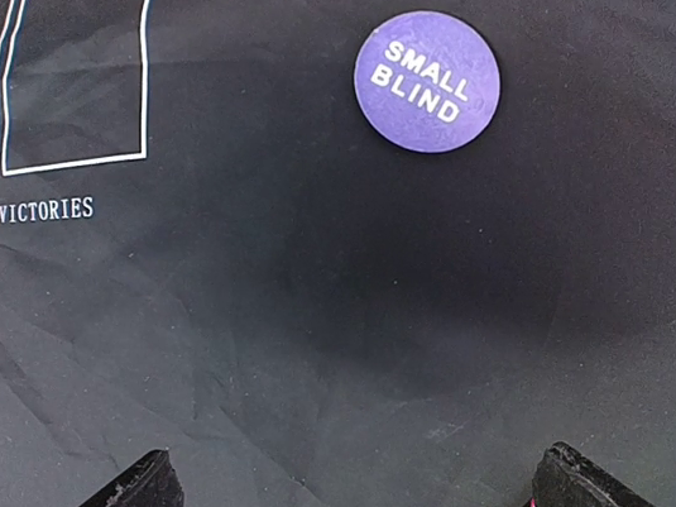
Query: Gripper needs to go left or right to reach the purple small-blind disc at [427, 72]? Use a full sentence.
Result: The lateral correction needed for the purple small-blind disc at [427, 72] is to the right.
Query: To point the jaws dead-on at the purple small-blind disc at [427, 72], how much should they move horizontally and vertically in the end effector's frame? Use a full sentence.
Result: The sideways and vertical offset from the gripper's axis to the purple small-blind disc at [427, 72] is 2.3 centimetres right and 8.6 centimetres up.
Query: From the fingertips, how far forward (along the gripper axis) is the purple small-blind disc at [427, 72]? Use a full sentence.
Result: Depth-wise, along the approach, the purple small-blind disc at [427, 72] lies in front of the fingers by 7.7 centimetres.
